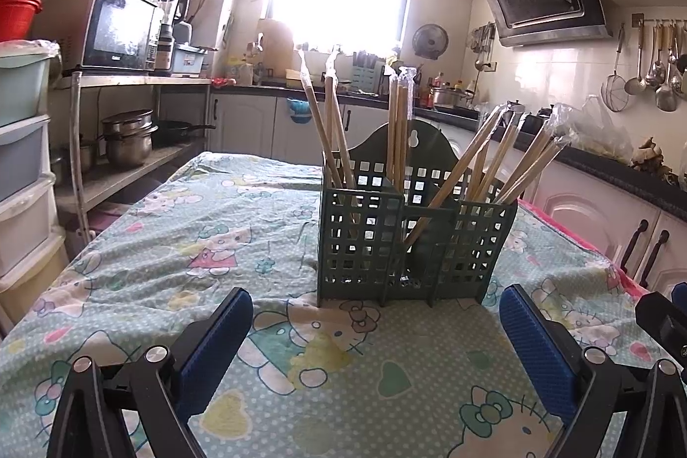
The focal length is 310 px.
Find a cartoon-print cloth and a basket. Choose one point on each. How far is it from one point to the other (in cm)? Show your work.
Cartoon-print cloth: pixel (406, 413), depth ≈ 16.1 cm
Basket: pixel (365, 261), depth ≈ 25.6 cm
Offset across the image ≈ 8.9 cm
Depth offset = 25.6 - 16.1 = 9.5 cm
Straight-line distance = √(offset across the image² + depth offset²) = √(8.9² + 9.5²) = 13.0 cm
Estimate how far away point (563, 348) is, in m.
0.067
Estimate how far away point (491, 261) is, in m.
0.280
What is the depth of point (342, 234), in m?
0.240
